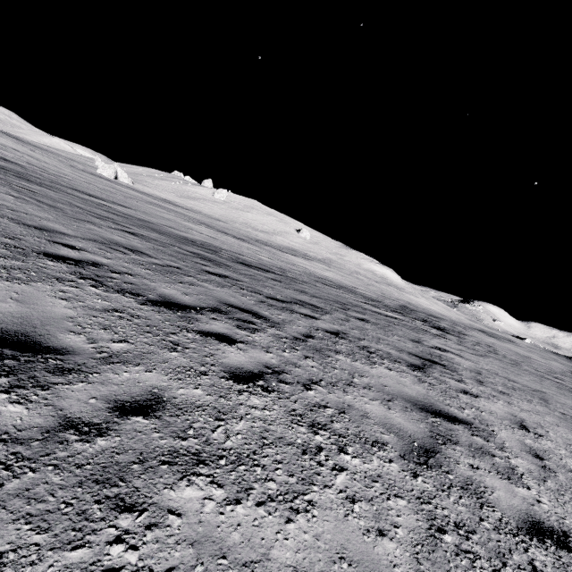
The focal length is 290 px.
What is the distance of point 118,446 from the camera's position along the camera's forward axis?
6.23ft

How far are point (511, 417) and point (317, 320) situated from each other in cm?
466

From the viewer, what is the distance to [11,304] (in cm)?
304

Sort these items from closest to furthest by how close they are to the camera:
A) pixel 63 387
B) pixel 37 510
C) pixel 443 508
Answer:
1. pixel 37 510
2. pixel 63 387
3. pixel 443 508

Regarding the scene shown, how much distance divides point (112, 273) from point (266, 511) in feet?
15.9

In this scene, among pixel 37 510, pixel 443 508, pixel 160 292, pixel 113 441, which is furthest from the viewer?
pixel 160 292

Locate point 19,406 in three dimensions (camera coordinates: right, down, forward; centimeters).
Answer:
(-178, 80, 191)

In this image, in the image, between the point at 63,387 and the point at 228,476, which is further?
the point at 63,387

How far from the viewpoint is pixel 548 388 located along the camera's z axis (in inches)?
475

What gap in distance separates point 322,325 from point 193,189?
77.0m

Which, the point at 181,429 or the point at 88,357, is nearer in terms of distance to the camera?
the point at 181,429

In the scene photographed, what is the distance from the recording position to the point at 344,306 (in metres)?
12.9

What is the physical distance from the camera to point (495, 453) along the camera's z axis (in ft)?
13.1

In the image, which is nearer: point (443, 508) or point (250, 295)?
point (443, 508)

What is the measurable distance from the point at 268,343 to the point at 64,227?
6.40m

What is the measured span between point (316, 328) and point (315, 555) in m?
5.40

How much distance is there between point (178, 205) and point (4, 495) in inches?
2161

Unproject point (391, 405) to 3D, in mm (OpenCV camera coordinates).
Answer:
(1558, 1770, 4242)

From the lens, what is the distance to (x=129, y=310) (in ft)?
13.1

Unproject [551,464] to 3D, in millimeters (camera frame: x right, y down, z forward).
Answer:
(4067, 2728, 4375)

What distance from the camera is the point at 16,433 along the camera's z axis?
5.65 ft

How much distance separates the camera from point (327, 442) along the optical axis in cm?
280

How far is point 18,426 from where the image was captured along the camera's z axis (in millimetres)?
1769
